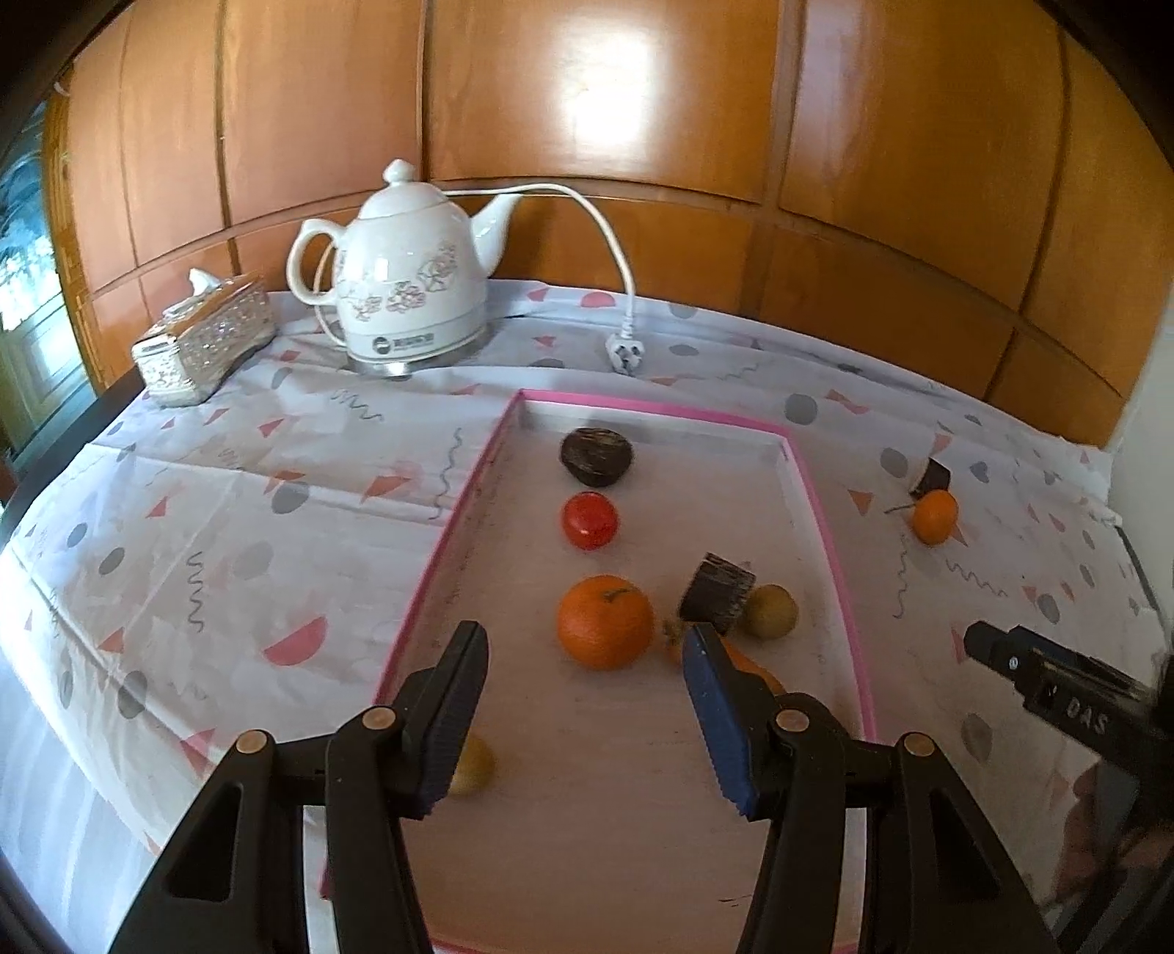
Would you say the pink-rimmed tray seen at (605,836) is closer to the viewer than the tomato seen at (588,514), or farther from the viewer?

closer

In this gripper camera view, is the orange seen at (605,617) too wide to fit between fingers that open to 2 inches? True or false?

False.

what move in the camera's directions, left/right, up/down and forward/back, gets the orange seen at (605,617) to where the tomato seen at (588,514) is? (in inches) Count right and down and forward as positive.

-0.2, -1.5, 2.1

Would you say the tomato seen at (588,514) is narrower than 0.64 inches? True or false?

False.

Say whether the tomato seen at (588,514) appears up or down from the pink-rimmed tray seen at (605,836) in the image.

up

